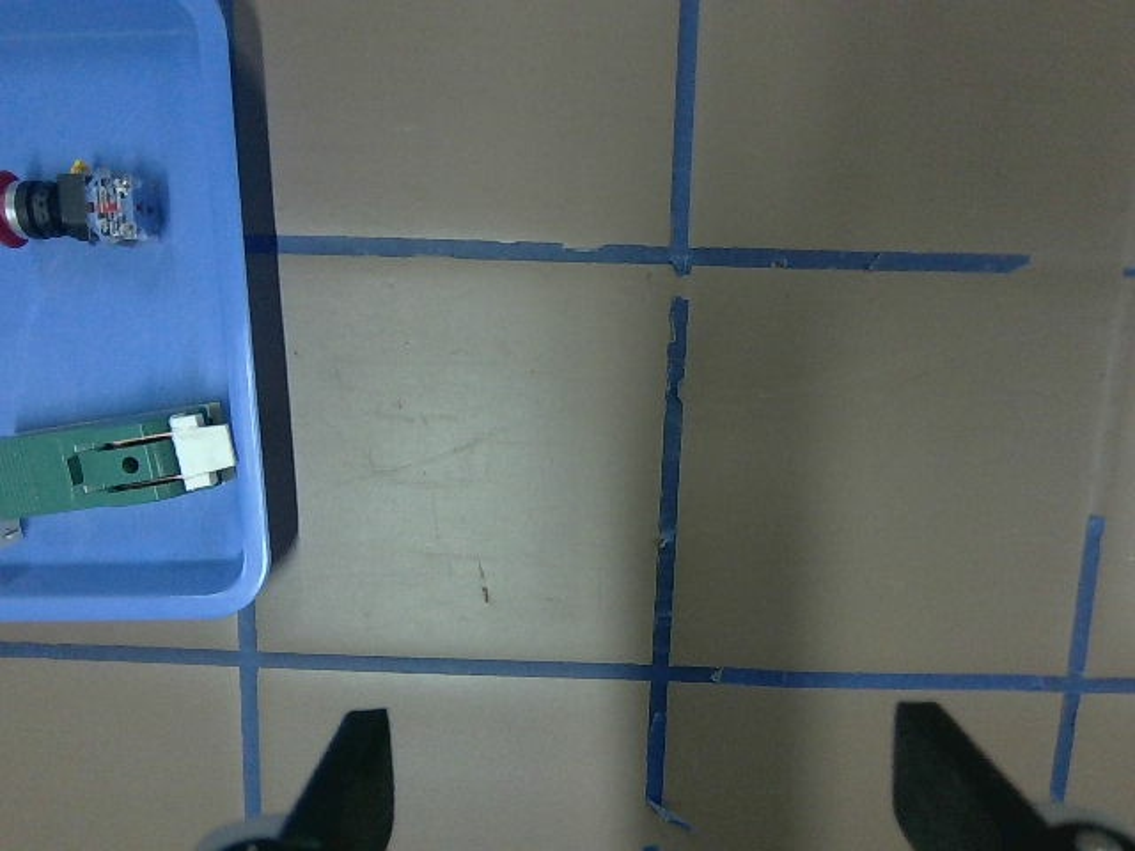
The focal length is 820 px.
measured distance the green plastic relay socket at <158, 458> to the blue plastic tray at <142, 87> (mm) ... 195
